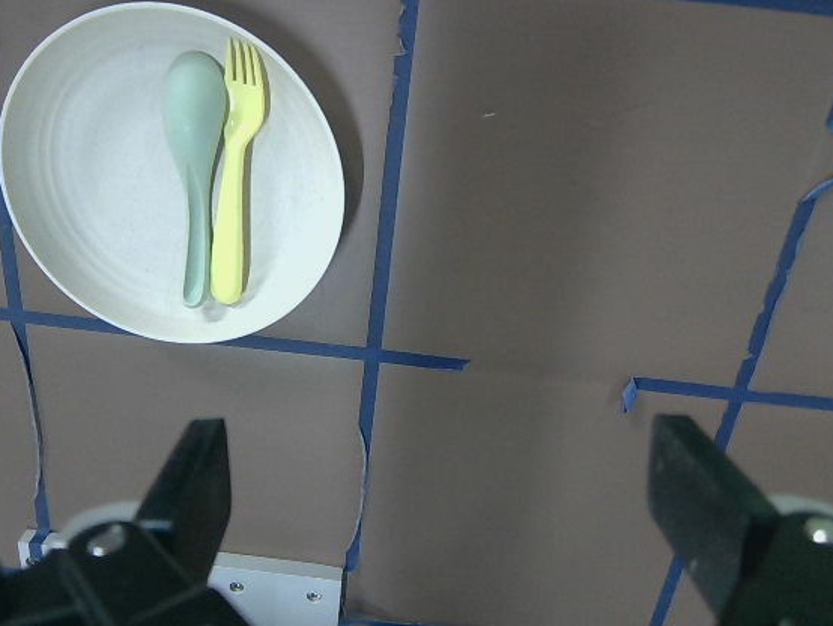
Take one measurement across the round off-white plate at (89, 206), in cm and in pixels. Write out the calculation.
Physical span ≈ 19.9 cm
Opposite edges: (40, 43), (300, 302)
Span in pixels = sqrt((300 - 40)^2 + (302 - 43)^2) = 367 px
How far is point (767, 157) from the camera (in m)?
0.394
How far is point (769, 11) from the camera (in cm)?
36.4
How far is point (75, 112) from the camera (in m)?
0.403
